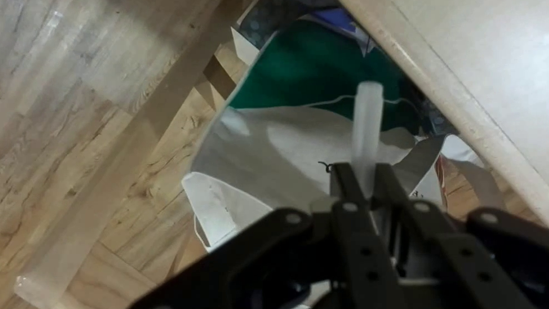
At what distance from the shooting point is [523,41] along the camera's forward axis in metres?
0.257

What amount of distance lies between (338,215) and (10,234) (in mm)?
2000

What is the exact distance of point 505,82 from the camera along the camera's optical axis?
275 millimetres

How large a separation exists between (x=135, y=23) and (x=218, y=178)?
3.280ft

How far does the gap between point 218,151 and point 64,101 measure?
1.195 metres

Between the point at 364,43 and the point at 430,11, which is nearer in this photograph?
the point at 430,11

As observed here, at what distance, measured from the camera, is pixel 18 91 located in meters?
1.338

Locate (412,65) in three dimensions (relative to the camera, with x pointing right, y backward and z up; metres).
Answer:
(0.095, -0.277, 0.061)

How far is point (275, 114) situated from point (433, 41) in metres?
0.180

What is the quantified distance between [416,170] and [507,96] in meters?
0.107

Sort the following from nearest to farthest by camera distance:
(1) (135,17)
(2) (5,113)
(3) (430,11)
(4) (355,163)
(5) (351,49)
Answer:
(4) (355,163)
(3) (430,11)
(5) (351,49)
(1) (135,17)
(2) (5,113)

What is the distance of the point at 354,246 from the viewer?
0.327 feet

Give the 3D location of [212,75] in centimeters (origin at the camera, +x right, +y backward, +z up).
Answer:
(-8.4, -56.1, 10.8)

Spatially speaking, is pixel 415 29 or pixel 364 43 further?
pixel 364 43

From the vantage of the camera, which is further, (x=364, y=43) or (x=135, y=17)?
(x=135, y=17)

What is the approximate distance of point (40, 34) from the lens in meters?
1.215

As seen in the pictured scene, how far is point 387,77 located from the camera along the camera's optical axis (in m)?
0.502

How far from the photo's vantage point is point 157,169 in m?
1.511

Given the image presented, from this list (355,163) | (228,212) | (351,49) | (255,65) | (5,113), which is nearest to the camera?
(355,163)

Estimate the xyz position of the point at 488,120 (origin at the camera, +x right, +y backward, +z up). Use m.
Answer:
(0.157, -0.292, 0.025)

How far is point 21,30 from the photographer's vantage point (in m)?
1.214

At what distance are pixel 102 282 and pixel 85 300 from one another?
0.018 metres

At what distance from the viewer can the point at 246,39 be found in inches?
24.94
